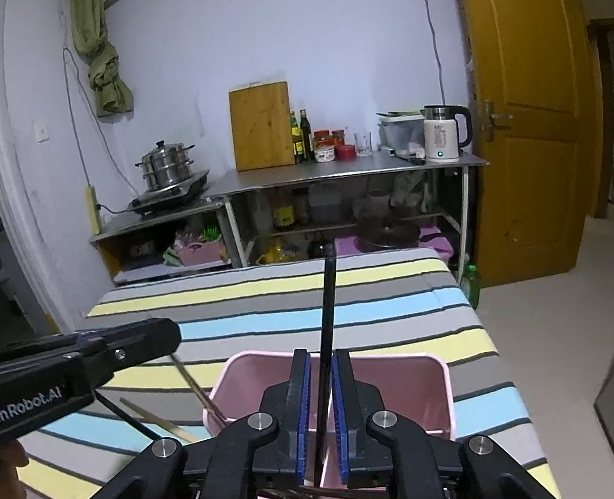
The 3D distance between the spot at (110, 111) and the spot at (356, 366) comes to 1.87 meters.
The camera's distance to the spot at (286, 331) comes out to 0.43 meters.
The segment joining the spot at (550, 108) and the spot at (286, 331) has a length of 1.58 meters.
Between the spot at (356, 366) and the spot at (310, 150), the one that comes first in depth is the spot at (356, 366).
